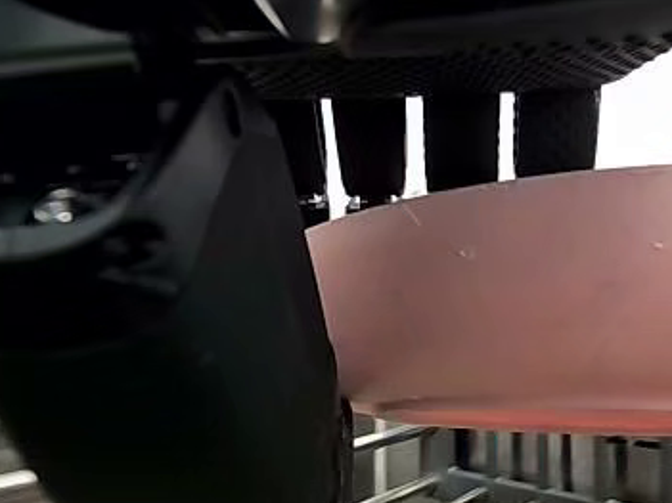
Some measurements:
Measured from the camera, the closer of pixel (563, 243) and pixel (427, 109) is pixel (563, 243).
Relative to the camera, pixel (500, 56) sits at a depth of 70 mm.
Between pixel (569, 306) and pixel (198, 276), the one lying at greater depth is pixel (569, 306).
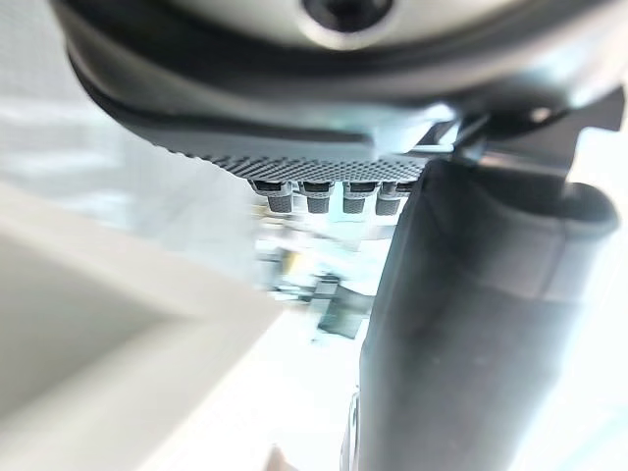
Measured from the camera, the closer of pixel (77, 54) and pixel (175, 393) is pixel (77, 54).
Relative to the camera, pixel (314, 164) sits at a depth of 67 mm.
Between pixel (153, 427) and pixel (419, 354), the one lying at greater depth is pixel (153, 427).
